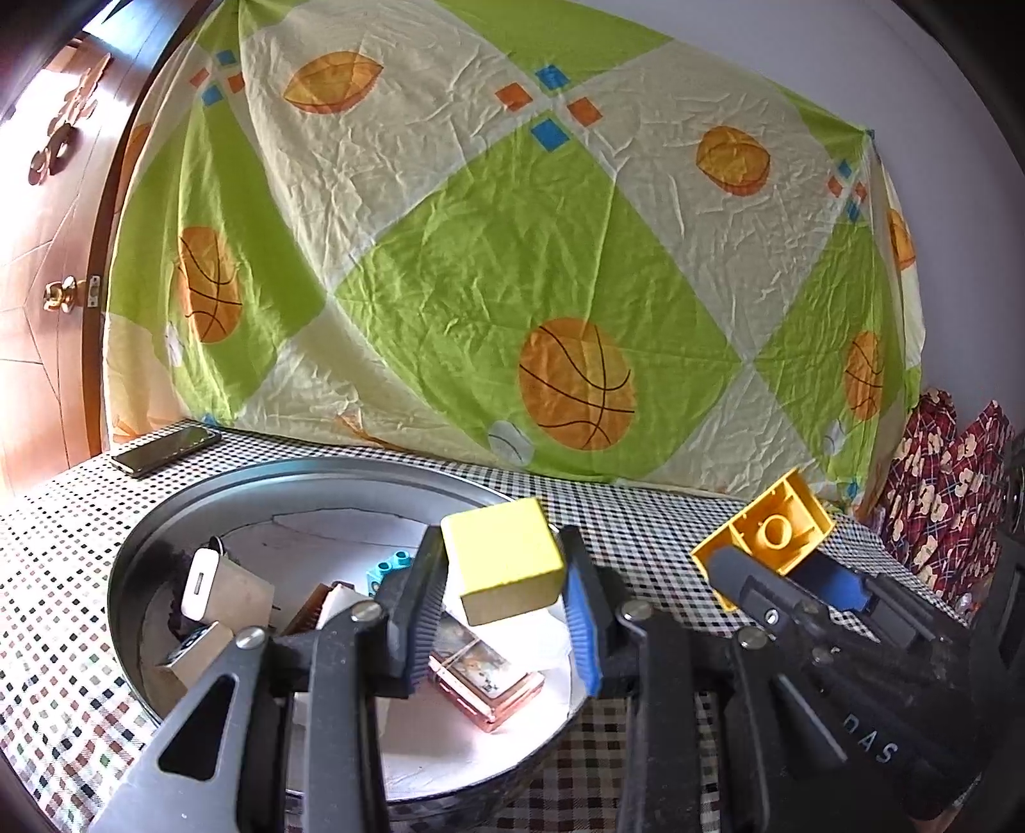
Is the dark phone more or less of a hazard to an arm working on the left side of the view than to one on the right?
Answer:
more
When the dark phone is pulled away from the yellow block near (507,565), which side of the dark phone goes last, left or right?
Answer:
right
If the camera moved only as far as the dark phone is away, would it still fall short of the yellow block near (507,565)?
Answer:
no
